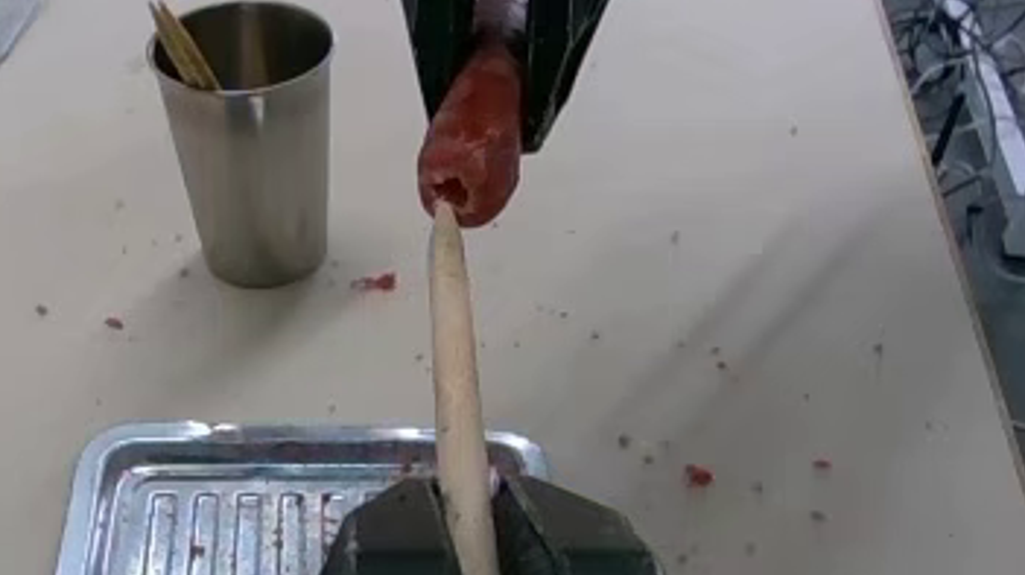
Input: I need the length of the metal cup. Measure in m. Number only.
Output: 0.094
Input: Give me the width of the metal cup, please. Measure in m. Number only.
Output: 0.050
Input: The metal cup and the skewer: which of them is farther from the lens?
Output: metal cup
